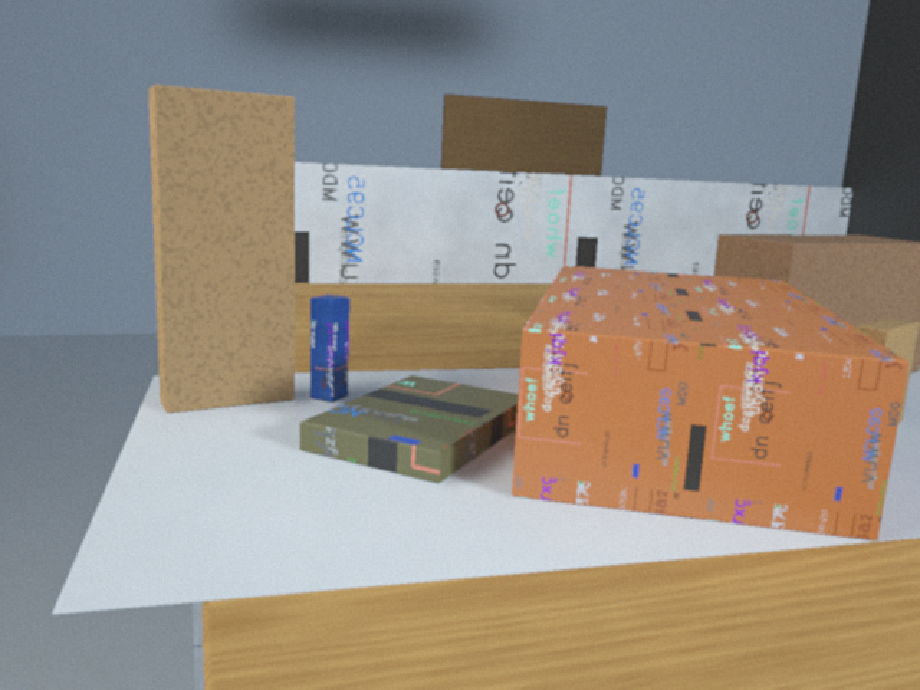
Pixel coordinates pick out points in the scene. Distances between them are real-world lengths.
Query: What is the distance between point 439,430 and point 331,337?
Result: around 102 mm
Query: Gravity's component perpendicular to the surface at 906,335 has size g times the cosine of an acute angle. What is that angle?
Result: around 90°
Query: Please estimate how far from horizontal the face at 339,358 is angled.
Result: around 90°
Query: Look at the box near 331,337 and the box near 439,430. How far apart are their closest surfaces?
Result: around 30 mm
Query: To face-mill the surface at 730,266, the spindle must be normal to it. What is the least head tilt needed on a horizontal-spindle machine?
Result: around 0°
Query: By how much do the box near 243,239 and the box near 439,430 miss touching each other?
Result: around 50 mm
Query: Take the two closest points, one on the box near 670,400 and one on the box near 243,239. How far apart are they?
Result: around 131 mm
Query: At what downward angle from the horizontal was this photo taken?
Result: around 13°
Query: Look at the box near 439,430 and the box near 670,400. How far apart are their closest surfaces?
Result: around 4 mm
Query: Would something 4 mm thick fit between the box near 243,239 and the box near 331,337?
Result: yes
